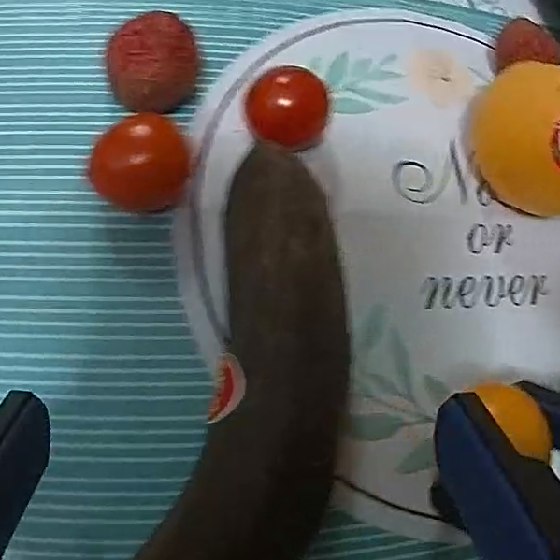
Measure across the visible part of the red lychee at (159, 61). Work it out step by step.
True span ≈ 2.9 cm
Opposite edges: (106, 71), (199, 55)
Span in the image = √((199 - 106)² + (71 - 55)²) = 94 px
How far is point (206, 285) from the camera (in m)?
0.162
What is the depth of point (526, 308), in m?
0.174
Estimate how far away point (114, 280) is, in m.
0.158
